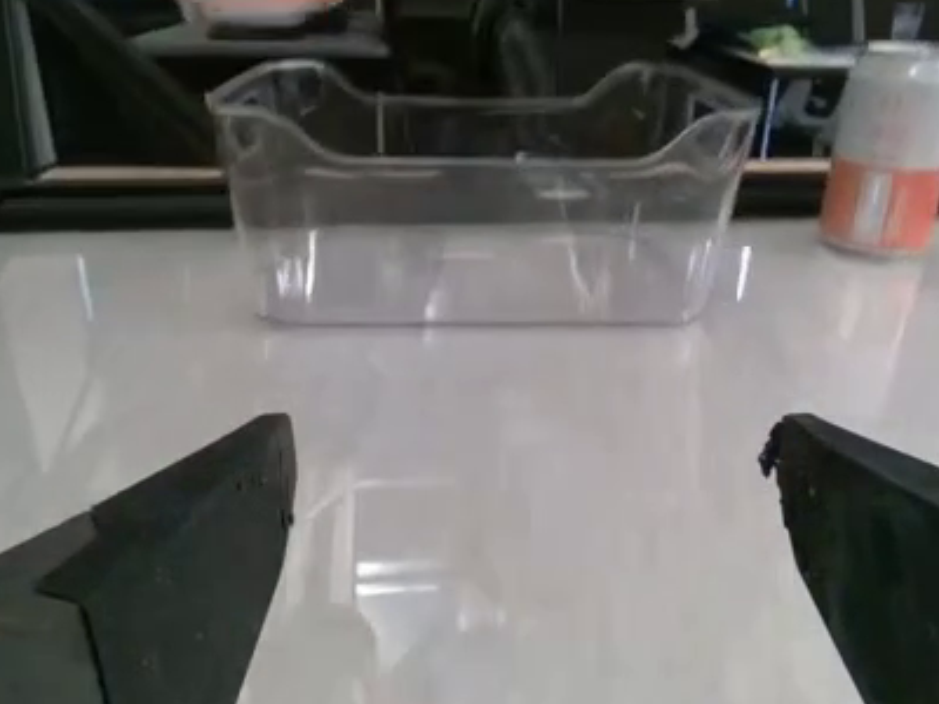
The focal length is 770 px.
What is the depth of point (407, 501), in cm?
25.3
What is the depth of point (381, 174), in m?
0.334
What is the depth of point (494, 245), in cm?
35.0
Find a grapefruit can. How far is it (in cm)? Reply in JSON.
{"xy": [902, 104], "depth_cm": 42.9}
